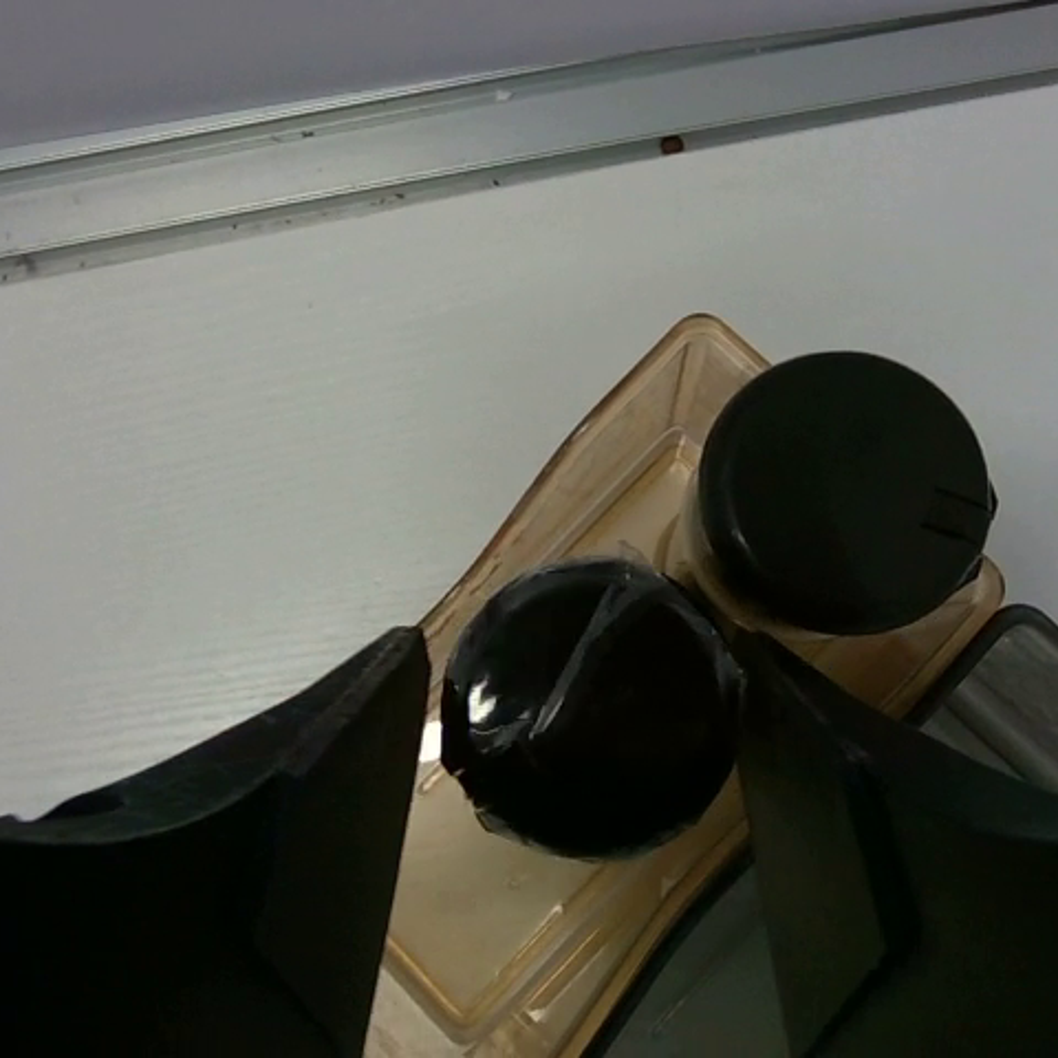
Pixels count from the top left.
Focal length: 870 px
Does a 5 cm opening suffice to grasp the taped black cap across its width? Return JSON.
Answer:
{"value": true}
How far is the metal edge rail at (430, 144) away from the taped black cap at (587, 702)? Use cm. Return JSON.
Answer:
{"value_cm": 20.1}
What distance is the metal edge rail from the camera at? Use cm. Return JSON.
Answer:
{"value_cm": 25.4}
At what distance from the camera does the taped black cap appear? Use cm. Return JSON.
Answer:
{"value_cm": 11.1}
